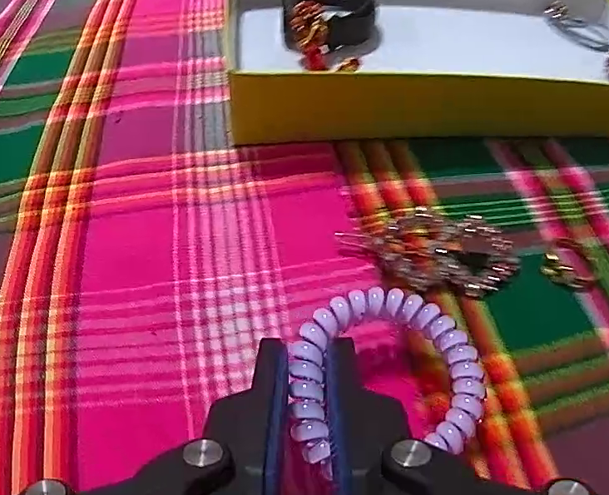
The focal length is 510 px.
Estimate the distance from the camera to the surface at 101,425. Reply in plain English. The estimated depth of the surface at 101,425 from the camera is 13 centimetres.
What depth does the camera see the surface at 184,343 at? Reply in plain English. The surface at 184,343 sits 15 centimetres from the camera.
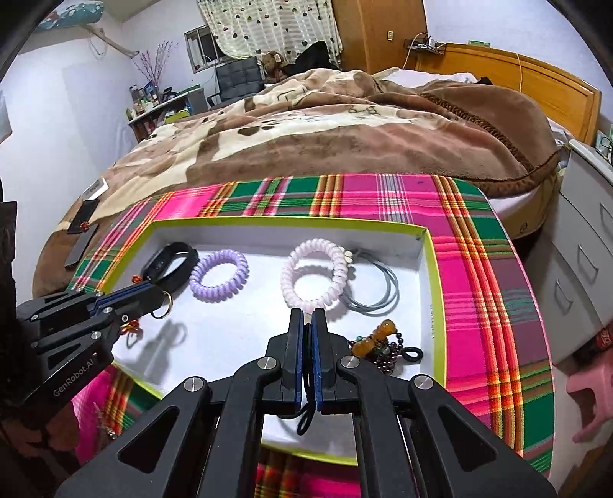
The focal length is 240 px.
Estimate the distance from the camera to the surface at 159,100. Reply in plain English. The estimated depth of the surface at 159,100 from the camera is 170 centimetres.
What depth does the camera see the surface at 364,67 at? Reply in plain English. The surface at 364,67 sits 134 centimetres from the camera.
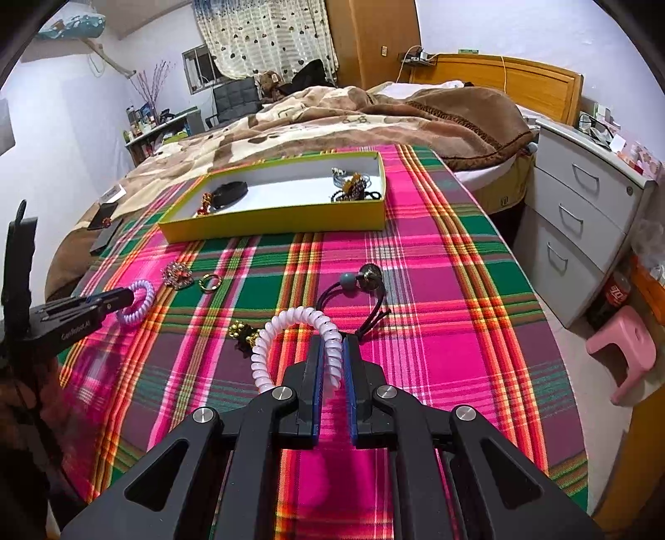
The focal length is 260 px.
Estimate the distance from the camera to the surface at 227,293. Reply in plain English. The estimated depth of the surface at 227,293 from the camera is 21 centimetres.
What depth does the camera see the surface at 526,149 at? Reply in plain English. The surface at 526,149 sits 57 centimetres from the camera.
